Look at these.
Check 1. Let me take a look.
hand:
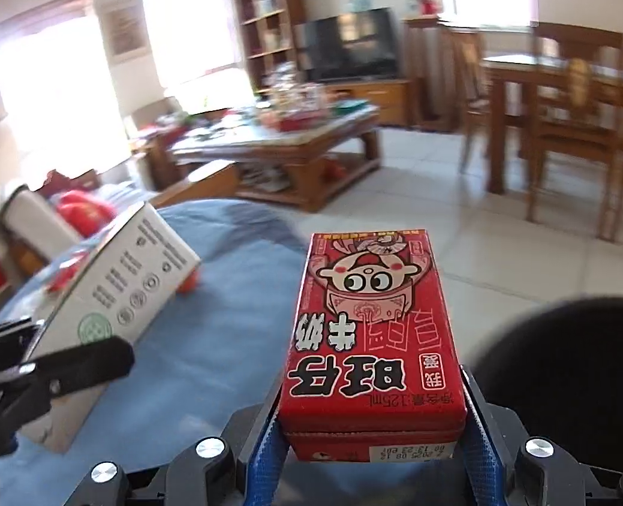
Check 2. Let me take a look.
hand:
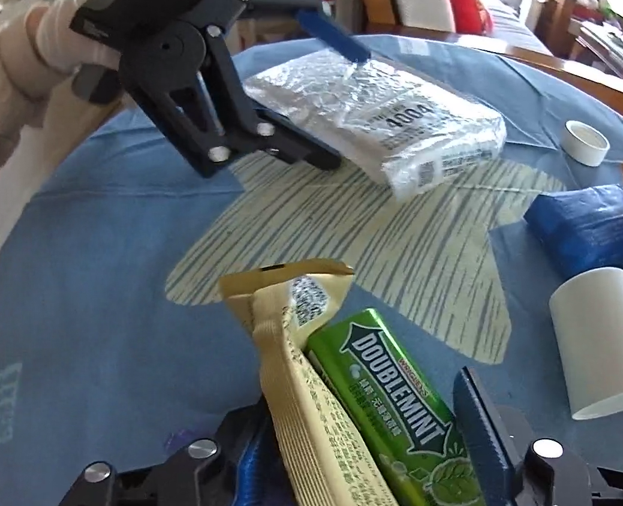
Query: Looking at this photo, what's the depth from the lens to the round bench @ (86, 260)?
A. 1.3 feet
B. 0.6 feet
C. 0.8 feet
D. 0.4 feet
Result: B.
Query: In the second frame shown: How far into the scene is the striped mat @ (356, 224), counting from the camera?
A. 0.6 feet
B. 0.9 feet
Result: A.
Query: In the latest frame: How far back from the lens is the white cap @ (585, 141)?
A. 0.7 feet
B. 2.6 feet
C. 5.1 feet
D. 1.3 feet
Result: A.
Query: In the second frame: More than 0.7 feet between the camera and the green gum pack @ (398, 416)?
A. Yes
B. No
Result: B.
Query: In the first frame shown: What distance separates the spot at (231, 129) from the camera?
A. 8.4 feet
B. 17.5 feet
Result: A.
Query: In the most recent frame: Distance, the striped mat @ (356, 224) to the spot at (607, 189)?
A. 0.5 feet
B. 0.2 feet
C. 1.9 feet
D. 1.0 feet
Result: A.
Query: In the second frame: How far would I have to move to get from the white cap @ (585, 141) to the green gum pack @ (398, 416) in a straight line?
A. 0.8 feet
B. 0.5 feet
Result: A.
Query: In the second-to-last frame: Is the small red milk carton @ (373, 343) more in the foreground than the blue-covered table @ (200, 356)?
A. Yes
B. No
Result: A.
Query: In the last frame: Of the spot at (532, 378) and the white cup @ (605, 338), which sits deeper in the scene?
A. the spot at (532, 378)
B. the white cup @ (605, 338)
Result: A.
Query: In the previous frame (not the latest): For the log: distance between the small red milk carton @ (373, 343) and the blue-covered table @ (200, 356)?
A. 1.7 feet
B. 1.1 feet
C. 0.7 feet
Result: C.
